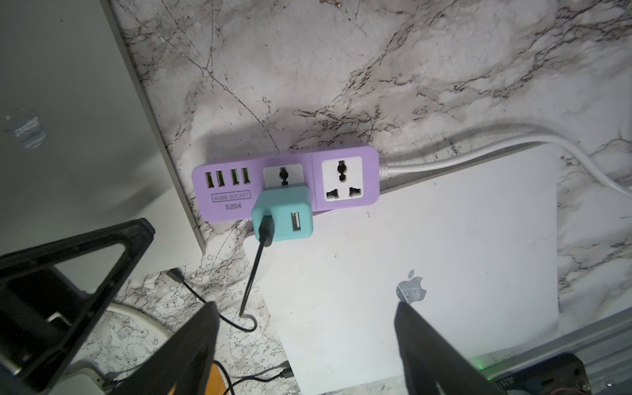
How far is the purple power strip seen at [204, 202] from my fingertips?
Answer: It measures 13.9 centimeters.
